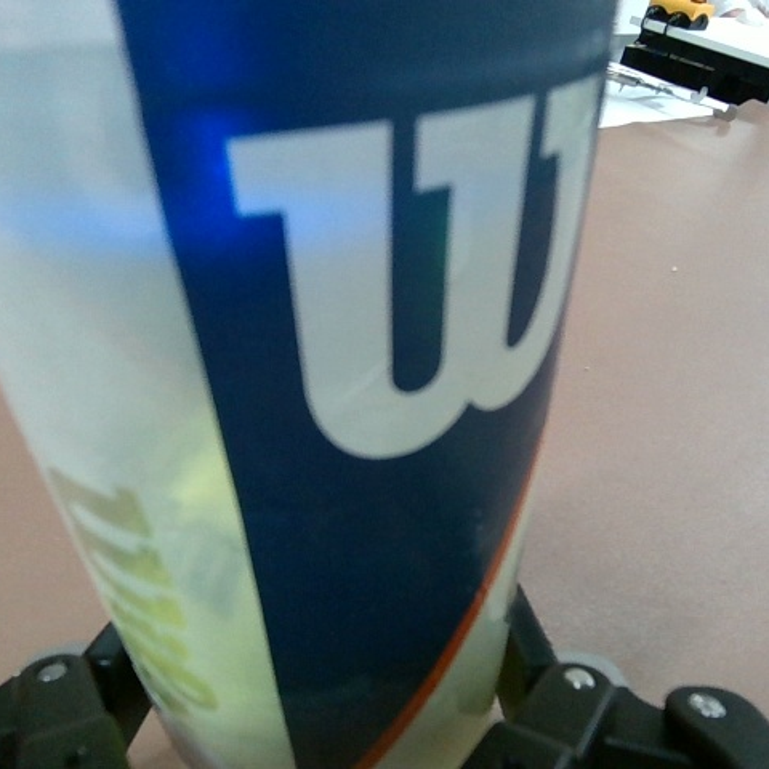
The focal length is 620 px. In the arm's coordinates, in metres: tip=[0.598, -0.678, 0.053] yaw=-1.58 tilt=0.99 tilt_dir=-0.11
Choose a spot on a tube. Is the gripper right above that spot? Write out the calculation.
Tube: pixel (337, 321)
Where the gripper would land: (316, 713)
Offset right in the image ≈ -0.010 m, ignoring height (the point only appears right of the landing spot because of the viewpoint)
Offset up in the image ≈ -0.032 m, ignoring height (the point only appears above the landing spot because of the viewpoint)
Image right, in the arm's axes = (cos(yaw), sin(yaw)) = (cos(-1.58), sin(-1.58)) = (-0.009, -1.000)
Image up, in the arm's axes = (-sin(yaw), cos(yaw)) = (1.000, -0.009)
Move = offset right · image right + offset up · image up = -0.010 · (-0.009, -1.000) + (-0.032) · (1.000, -0.009) = (-0.032, 0.010) m
Target = tip + move = (0.598, -0.678) + (-0.032, 0.010) = (0.566, -0.668) m
Distance to move = √((-0.032)² + 0.010²) = 0.034 m
Lined up (within 0.02 m)? 0.034 ≥ 0.02, so no
